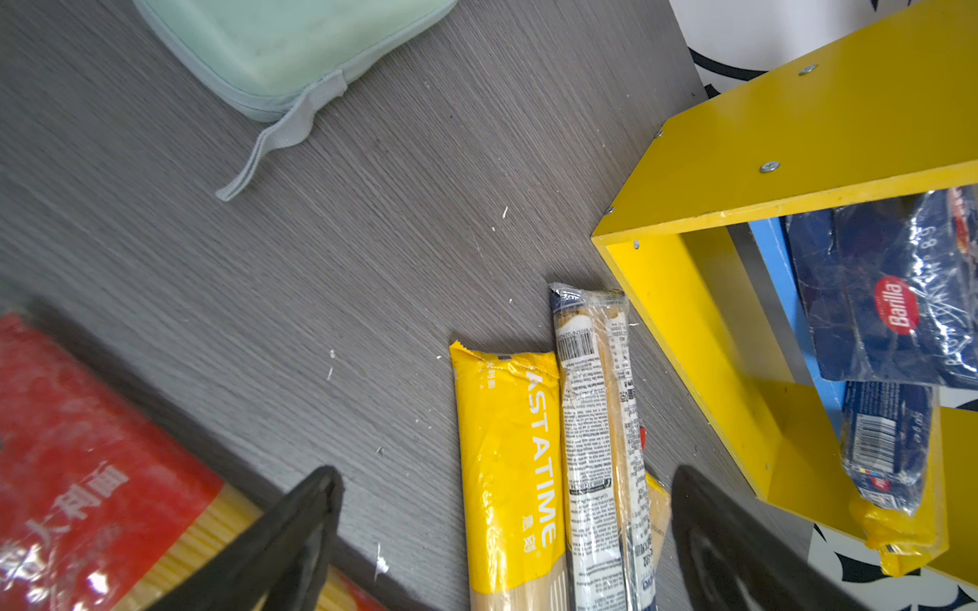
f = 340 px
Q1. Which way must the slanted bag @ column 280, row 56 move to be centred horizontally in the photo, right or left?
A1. Right.

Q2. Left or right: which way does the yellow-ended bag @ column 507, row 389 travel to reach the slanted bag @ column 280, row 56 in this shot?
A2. Left.

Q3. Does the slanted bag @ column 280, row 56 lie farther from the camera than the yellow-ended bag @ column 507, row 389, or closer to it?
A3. Closer.

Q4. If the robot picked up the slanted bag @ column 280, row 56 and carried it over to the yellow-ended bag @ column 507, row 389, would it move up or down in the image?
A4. Down.

